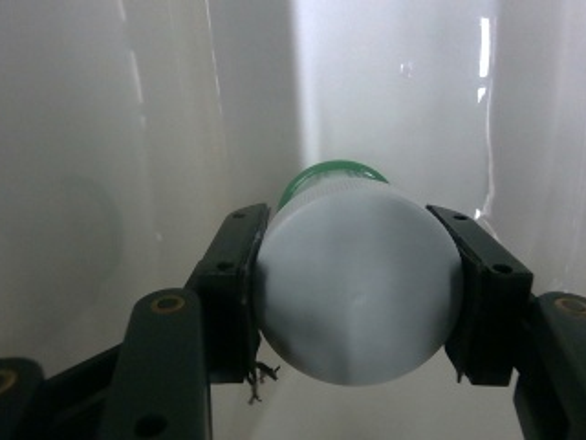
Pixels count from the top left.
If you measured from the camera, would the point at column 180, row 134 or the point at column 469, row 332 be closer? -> The point at column 469, row 332
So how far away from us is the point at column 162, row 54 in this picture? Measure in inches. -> About 6.0 inches
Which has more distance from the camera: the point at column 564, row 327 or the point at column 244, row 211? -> The point at column 244, row 211
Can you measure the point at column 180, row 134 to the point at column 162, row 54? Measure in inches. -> About 1.2 inches
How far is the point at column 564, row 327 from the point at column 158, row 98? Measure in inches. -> About 5.9 inches
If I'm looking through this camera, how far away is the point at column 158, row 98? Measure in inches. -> About 6.2 inches
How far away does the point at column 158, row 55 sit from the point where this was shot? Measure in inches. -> About 6.0 inches
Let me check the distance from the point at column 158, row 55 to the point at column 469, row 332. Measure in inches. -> About 5.6 inches
